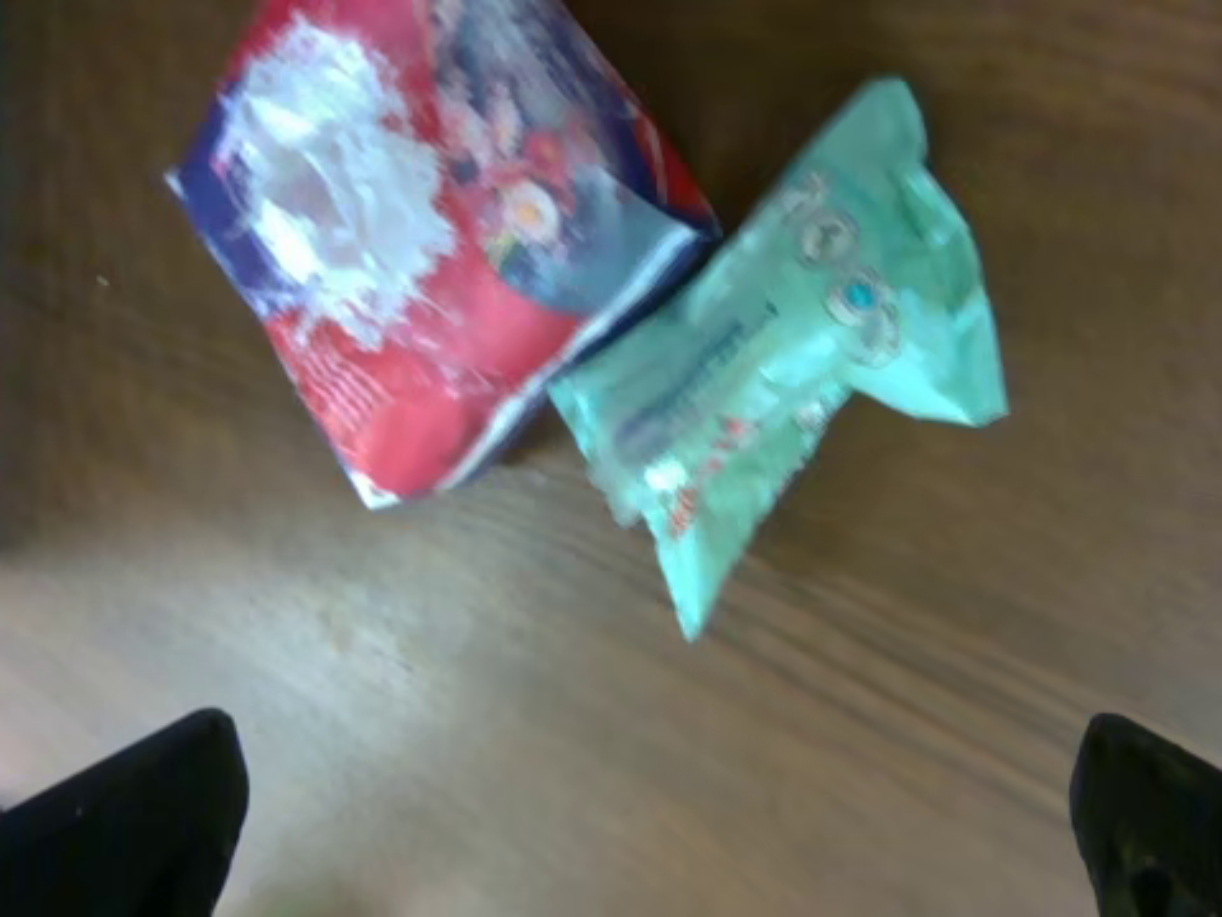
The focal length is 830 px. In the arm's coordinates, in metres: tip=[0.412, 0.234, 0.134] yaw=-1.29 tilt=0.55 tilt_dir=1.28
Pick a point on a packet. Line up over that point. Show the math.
Packet: at (836, 306)
Spot straight below the gripper: (896, 523)
Gap right in the image ≈ -0.004 m
Gap up in the image ≈ 0.054 m
Image right, in the arm's axes = (cos(yaw), sin(yaw)) = (cos(-1.29), sin(-1.29)) = (0.277, -0.961)
Image up, in the arm's axes = (-sin(yaw), cos(yaw)) = (0.961, 0.277)
Move = gap right × image right + gap up × image up = -0.004 × (0.277, -0.961) + 0.054 × (0.961, 0.277) = (0.051, 0.019) m
New position = tip + move = (0.412, 0.234) + (0.051, 0.019) = (0.463, 0.253) m
Distance to move = √(0.051² + 0.019²) = 0.054 m
Lined up to begin with (within 0.02 m)? 0.054 ≥ 0.02, so no
